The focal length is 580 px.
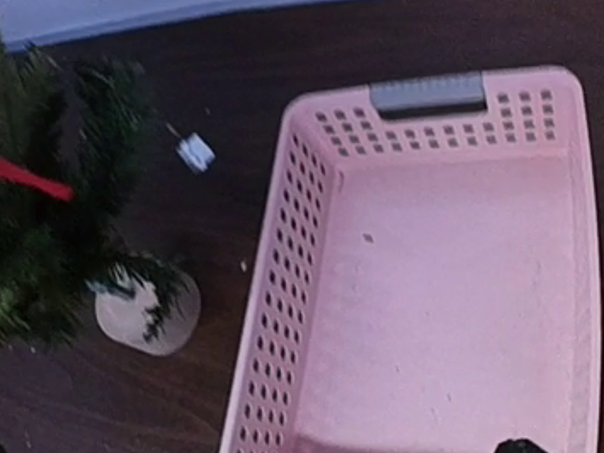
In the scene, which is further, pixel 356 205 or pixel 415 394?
pixel 356 205

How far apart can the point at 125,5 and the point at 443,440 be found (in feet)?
2.094

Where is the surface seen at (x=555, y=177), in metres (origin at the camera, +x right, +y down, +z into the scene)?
(0.185, -0.032, 0.393)

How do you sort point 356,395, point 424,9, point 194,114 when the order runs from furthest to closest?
point 194,114
point 424,9
point 356,395

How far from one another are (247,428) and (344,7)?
0.407 meters

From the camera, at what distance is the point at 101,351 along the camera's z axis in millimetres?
501

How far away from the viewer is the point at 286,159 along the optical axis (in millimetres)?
404

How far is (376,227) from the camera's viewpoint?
438 millimetres

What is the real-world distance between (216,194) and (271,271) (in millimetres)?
161

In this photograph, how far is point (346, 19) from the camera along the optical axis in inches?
21.27

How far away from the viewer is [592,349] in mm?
270

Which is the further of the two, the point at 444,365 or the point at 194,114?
the point at 194,114

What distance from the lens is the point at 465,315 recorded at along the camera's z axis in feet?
1.264

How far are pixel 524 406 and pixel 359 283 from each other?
151 mm

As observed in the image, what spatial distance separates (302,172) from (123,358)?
0.232m

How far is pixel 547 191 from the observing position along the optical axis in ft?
1.286

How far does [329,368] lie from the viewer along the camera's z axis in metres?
0.410

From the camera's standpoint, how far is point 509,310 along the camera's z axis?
1.223 feet

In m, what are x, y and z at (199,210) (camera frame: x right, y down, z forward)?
(-0.093, -0.014, 0.520)

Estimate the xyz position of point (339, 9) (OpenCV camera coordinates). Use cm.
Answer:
(4.0, -21.6, 55.1)

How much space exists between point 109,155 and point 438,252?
0.774 feet

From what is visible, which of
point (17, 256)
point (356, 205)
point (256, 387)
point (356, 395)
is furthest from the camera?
point (356, 205)

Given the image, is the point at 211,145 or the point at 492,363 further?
the point at 211,145
